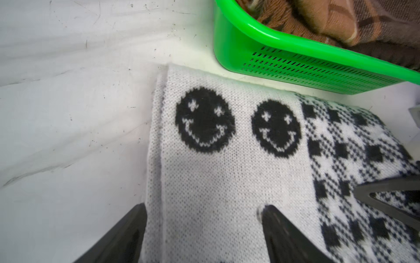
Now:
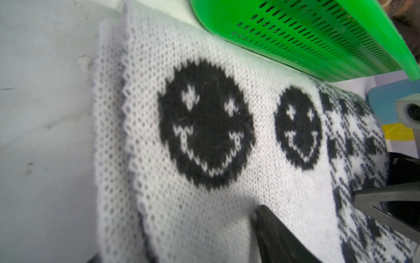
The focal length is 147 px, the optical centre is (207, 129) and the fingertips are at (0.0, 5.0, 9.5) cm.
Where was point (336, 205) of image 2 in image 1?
[316, 192]
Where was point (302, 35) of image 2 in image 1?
[291, 64]
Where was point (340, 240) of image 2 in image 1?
[321, 222]
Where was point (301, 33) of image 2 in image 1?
[289, 64]
